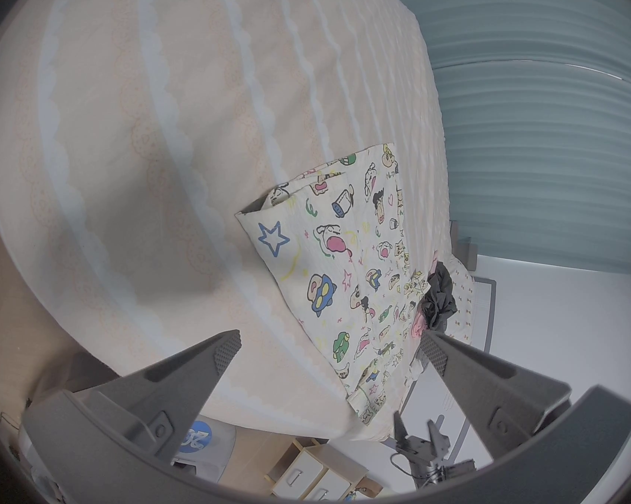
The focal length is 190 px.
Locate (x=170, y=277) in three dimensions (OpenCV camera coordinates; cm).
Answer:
(-10.0, 1.8, 11.6)

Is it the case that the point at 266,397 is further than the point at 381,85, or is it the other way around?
the point at 381,85

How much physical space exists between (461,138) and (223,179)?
154.7 centimetres

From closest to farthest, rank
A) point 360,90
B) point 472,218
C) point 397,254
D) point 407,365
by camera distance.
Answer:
point 360,90 < point 397,254 < point 407,365 < point 472,218

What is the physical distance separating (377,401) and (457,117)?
156.4cm

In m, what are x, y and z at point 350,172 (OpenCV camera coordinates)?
(0.046, -0.106, 0.241)

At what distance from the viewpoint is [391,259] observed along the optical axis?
38.9 centimetres

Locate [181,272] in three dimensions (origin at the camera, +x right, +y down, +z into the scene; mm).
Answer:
(-94, 15, 121)

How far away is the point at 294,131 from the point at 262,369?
245 mm

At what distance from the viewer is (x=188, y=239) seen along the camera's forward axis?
122 mm

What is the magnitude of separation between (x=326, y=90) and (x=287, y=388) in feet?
1.219

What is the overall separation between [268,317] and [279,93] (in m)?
0.216

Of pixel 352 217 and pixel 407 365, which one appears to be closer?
pixel 352 217

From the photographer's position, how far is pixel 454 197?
1337mm

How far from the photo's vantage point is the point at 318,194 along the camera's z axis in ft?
0.650

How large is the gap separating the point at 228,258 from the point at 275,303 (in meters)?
0.067

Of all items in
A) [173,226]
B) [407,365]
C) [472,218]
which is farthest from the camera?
[472,218]

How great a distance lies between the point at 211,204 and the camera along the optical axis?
0.129 meters

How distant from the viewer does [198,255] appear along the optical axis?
0.422 feet

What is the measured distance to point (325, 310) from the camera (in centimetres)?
21.5

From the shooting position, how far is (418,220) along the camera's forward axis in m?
0.530

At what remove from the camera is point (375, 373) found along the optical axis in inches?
14.09

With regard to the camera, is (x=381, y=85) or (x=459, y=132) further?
(x=459, y=132)
